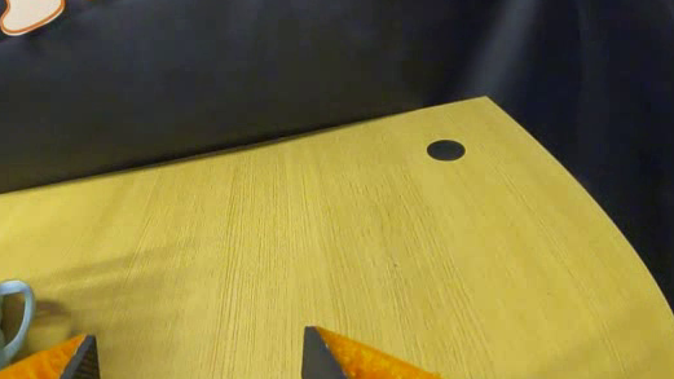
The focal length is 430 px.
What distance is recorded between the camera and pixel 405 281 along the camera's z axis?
42.0 cm

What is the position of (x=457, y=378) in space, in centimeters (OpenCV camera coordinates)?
(11.7, 17.8, 31.5)

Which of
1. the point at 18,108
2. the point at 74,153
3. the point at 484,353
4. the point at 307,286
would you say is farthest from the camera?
the point at 74,153

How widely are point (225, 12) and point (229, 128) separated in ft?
0.736

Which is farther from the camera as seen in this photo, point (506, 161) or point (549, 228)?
point (506, 161)

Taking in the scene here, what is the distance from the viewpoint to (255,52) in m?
0.604

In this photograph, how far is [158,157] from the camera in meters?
0.684

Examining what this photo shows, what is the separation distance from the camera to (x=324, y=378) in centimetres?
13.6

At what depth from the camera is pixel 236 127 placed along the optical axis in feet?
2.230

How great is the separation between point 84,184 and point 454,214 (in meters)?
0.637

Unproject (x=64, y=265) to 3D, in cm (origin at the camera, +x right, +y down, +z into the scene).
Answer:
(-37.3, 13.1, 48.3)

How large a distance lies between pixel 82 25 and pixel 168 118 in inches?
9.10

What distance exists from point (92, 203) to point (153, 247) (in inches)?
8.14

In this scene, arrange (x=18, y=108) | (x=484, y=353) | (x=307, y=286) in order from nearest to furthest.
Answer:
1. (x=484, y=353)
2. (x=307, y=286)
3. (x=18, y=108)

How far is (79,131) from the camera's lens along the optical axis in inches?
24.26

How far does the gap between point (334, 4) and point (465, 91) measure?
0.307 meters

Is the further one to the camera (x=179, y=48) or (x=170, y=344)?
(x=179, y=48)

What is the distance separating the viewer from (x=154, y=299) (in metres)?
0.426

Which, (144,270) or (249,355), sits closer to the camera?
(249,355)

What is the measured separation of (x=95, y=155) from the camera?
25.74 inches

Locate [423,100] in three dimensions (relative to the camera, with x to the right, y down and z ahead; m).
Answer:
(0.163, -0.174, 0.726)

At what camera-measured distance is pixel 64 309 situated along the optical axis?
41.3 centimetres

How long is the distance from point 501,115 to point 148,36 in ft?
1.966
